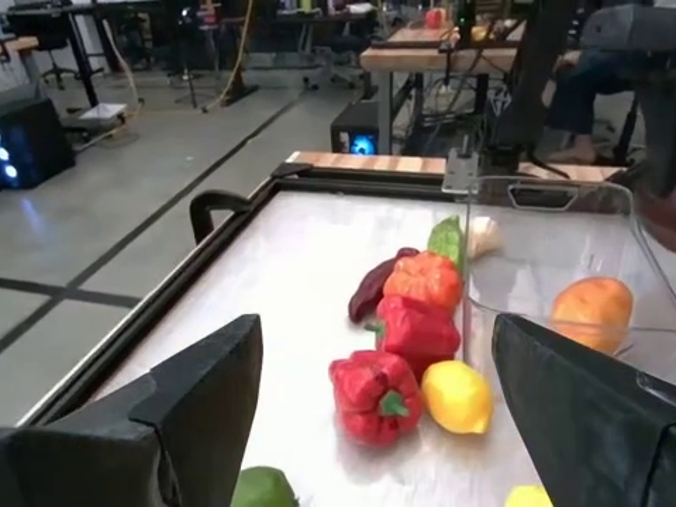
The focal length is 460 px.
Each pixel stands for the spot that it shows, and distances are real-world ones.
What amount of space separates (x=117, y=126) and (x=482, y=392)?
13.475 ft

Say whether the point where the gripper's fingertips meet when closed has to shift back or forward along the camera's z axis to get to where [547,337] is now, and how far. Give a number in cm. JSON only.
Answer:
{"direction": "back", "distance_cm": 1.9}

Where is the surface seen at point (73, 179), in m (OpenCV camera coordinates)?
(-1.812, -0.507, 3.101)

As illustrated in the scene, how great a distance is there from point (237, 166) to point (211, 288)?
2635mm

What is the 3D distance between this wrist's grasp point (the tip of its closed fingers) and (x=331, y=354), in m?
0.354

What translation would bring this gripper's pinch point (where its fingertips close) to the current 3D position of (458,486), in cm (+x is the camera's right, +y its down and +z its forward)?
(7.9, 15.1, 22.2)

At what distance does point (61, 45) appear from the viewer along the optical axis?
11.392ft

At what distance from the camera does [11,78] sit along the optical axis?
3247 millimetres

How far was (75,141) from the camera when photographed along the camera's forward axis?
366.5 centimetres

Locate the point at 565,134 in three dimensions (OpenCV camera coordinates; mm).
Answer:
(1237, -648, 2481)

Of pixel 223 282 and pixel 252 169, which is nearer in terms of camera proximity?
pixel 223 282

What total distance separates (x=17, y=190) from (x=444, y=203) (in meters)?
3.259

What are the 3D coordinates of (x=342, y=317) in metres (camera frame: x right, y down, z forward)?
(0.005, 0.070, 0.500)

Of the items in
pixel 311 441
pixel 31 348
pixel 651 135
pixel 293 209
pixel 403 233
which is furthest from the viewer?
pixel 31 348

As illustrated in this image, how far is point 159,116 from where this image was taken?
14.019ft

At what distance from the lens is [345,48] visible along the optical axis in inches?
164.95

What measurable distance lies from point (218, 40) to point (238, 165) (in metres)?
1.954

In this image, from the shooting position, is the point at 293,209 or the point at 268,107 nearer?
the point at 293,209

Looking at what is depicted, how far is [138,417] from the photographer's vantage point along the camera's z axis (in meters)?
0.060

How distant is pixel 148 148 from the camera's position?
353.3 cm

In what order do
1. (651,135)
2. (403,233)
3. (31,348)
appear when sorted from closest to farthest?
(651,135), (403,233), (31,348)

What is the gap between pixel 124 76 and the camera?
4.988 metres

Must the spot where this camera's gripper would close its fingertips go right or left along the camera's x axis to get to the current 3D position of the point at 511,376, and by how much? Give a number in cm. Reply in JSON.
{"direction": "right", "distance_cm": 2.7}

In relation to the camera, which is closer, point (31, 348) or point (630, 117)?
point (31, 348)

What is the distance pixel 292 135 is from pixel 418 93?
1167mm

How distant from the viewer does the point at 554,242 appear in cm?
60.2

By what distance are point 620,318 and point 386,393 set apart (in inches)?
8.57
